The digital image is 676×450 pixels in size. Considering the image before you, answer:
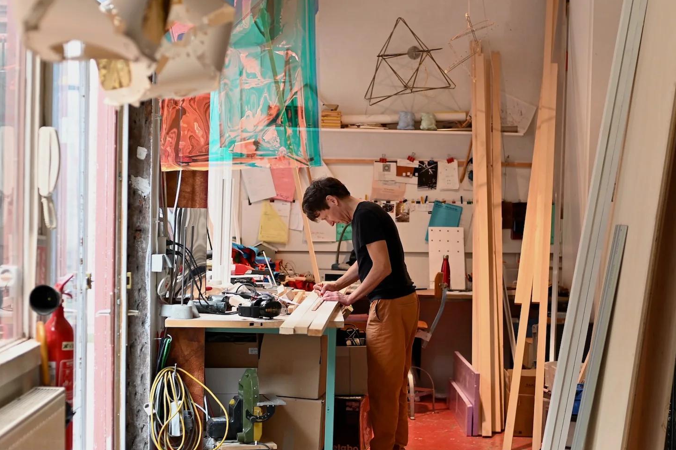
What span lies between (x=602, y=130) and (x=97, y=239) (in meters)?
2.16

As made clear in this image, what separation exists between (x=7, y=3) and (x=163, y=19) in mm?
1285

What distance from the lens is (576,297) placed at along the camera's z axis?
11.1 ft

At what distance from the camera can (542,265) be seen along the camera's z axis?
17.0ft

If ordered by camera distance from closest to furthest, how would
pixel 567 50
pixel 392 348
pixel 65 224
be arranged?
pixel 65 224, pixel 392 348, pixel 567 50

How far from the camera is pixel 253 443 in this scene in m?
3.49

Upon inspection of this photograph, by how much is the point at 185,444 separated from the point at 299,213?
2.91 meters

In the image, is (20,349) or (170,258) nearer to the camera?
(20,349)

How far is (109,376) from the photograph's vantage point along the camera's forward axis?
3.27 metres

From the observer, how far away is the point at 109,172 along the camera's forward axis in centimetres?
323

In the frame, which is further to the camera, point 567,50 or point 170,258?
point 567,50

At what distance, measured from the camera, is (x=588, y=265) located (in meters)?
3.40

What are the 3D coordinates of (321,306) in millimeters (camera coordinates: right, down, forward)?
(-86, 432, 4219)

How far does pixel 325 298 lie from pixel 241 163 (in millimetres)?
1123

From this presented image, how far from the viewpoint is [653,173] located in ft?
10.0

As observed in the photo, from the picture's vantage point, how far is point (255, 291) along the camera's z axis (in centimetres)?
457

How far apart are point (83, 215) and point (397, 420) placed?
2061mm

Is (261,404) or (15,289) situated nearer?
(15,289)

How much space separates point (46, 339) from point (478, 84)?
13.5ft

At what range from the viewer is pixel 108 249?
128 inches

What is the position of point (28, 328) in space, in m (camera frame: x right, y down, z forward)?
(-0.89, 0.30, 2.32)

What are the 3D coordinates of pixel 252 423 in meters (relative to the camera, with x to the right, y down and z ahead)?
(-0.37, 0.87, 3.49)

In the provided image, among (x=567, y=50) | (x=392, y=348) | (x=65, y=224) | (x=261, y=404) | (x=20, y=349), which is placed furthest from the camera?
(x=567, y=50)
